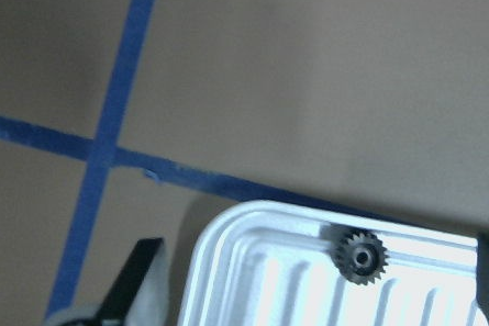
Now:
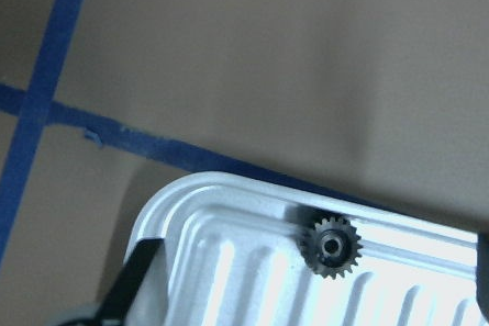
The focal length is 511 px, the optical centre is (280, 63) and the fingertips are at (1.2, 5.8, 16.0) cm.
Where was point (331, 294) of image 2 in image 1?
[362, 298]
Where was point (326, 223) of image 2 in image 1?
[357, 238]
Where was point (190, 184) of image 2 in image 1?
[239, 212]
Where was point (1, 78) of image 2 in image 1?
[70, 129]
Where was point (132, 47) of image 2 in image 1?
[182, 97]
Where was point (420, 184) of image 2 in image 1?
[433, 200]
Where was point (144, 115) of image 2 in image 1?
[195, 154]
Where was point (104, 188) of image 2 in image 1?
[164, 219]
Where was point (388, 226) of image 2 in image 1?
[409, 238]
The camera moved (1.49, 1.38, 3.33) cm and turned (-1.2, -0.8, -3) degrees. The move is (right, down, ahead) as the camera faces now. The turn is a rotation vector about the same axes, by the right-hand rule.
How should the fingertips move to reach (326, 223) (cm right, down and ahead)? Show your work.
Match in image 1: (357, 238)
Lens distortion: small
Without the rotation = (357, 238) rotated by (1.2, 0.8, 3) degrees = (355, 230)
Shift in x = 355 − 326 = 29 px
Pixels from centre = 355 − 280 = 75 px
Depth = (focal length × move right − pixels from centre × move ahead) ÷ shift = (511 × 1.49 − 75 × 3.33) ÷ 29 = (761.39 − 249.75) ÷ 29 = 511.64 ÷ 29 = 17.6 cm
Right of the camera = (x − centre x) × depth ÷ focal length = (326 − 280) × 17.6 ÷ 511 = 1.6 cm
Down from the camera = (y − centre y) × depth ÷ focal length = (223 − 63) × 17.6 ÷ 511 = 5.5 cm
Offset = (right, down, depth) − fingertips = (1.6, 5.5, 17.6) − (1.2, 5.8, 16.0) = (0.4, -0.3, 1.6) cm
Would the fingertips close on that exact spot? no
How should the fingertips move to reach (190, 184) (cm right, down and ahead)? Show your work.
Match in image 1: (239, 212)
Lens distortion: small
Without the rotation = (239, 212) rotated by (1.2, 0.8, 3) degrees = (239, 198)
Shift in x = 239 − 190 = 49 px
Pixels from centre = 239 − 280 = -41 px
Depth = (focal length × move right − pixels from centre × move ahead) ÷ shift = (511 × 1.49 − (-41) × 3.33) ÷ 49 = (761.39 − (-136.53)) ÷ 49 = 897.92 ÷ 49 = 18.3 cm
Right of the camera = (x − centre x) × depth ÷ focal length = (190 − 280) × 18.3 ÷ 511 = -3.2 cm
Down from the camera = (y − centre y) × depth ÷ focal length = (184 − 63) × 18.3 ÷ 511 = 4.3 cm
Offset = (right, down, depth) − fingertips = (-3.2, 4.3, 18.3) − (1.2, 5.8, 16.0) = (-4.4, -1.5, 2.3) cm
Would the fingertips close on that exact spot? no
